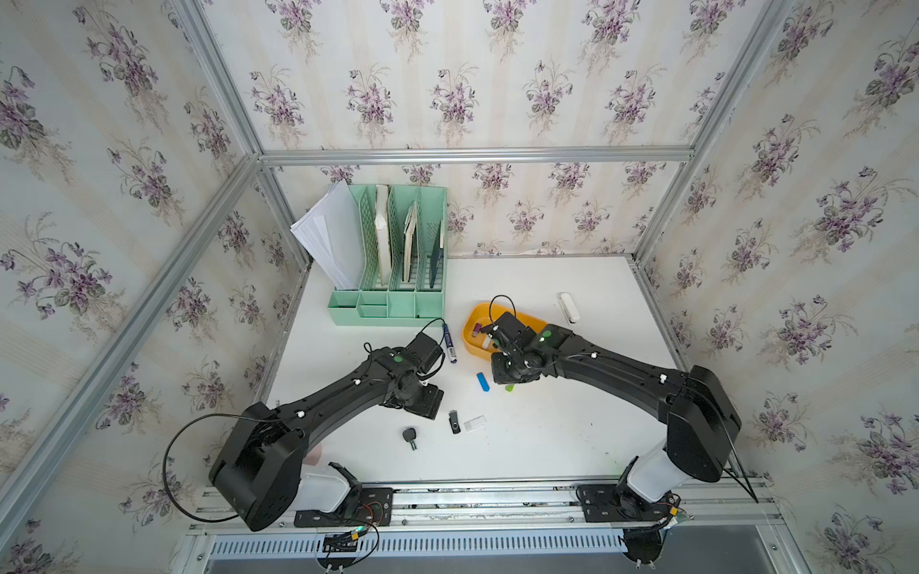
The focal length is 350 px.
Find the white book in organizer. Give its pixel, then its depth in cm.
(385, 272), 107.5 cm
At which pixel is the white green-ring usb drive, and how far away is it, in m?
(460, 398), 0.907 m
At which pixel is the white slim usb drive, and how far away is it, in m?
(503, 415), 0.882 m
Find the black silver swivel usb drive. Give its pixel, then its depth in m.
(453, 416), 0.873 m
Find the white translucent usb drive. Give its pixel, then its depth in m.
(476, 421), 0.867 m
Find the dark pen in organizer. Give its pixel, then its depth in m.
(431, 280), 1.122 m
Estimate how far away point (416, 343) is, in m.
0.689
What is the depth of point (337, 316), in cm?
101.9
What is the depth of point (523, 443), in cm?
83.5
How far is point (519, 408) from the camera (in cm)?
89.1
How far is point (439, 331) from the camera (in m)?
1.047
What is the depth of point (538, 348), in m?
0.589
